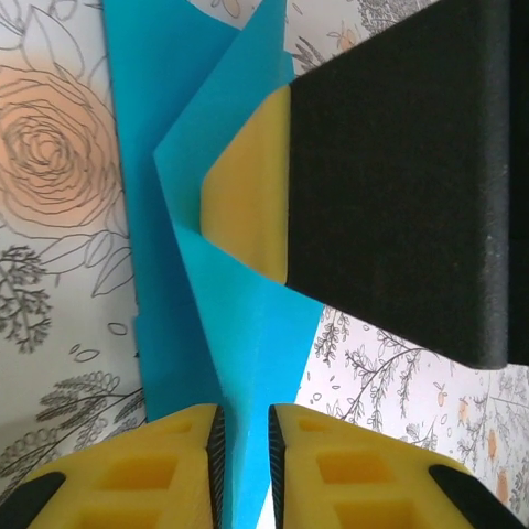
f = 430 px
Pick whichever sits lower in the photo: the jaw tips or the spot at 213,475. the spot at 213,475
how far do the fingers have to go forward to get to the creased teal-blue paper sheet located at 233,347 25 mm
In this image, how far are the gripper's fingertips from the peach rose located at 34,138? 81 mm
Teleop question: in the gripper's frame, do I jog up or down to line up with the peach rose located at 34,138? up
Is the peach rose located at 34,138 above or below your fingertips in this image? above
